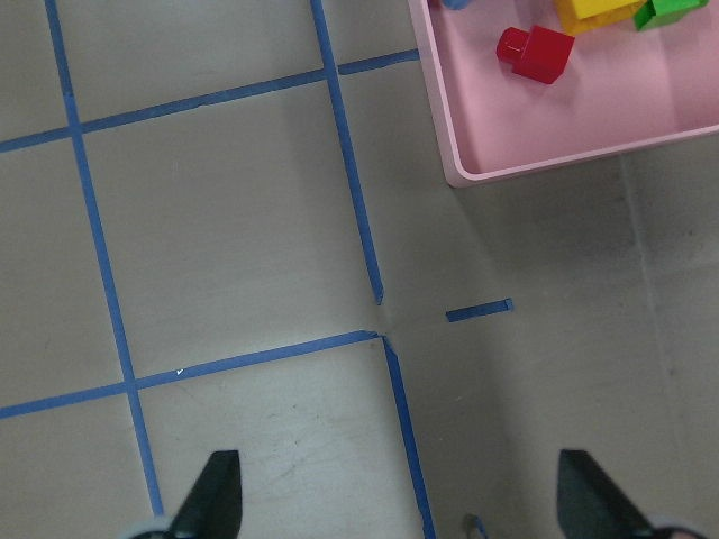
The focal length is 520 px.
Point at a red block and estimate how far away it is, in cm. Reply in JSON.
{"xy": [537, 53], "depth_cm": 43.9}
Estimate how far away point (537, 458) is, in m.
0.474
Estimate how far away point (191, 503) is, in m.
0.115
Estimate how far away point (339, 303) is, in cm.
47.6
